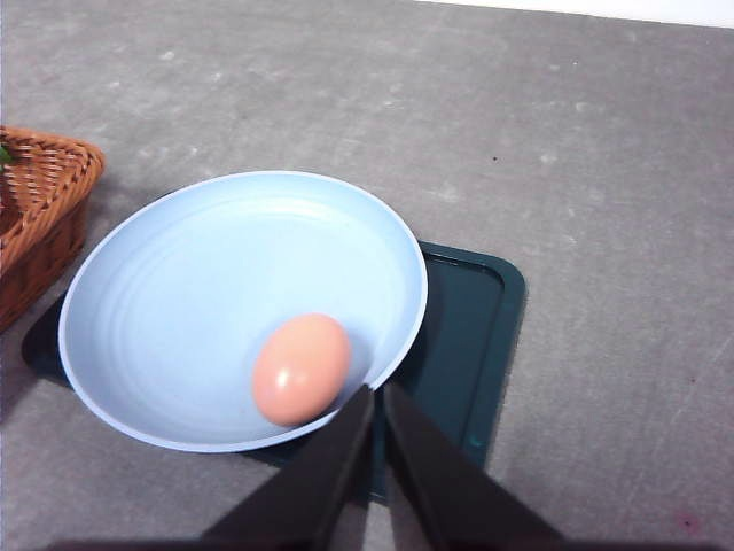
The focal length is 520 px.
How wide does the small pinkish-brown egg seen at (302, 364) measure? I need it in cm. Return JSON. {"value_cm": 4.2}
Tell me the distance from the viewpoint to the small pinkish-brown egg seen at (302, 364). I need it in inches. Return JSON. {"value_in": 9.5}
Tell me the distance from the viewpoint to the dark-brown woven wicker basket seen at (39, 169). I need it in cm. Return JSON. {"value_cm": 34.9}
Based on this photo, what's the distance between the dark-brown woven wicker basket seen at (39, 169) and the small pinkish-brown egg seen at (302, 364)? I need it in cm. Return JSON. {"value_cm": 24.7}
